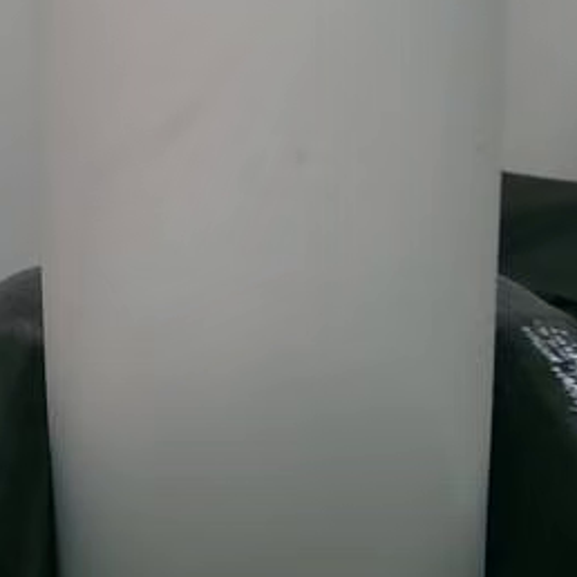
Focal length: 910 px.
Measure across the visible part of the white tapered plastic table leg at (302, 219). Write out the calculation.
Physical span ≈ 3.1 cm
Endpoints: (45, 219), (495, 219)
Span in pixels = 495 - 45 = 450 px
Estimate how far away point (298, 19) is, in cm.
5.7
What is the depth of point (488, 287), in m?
0.064
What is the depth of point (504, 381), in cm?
6.8
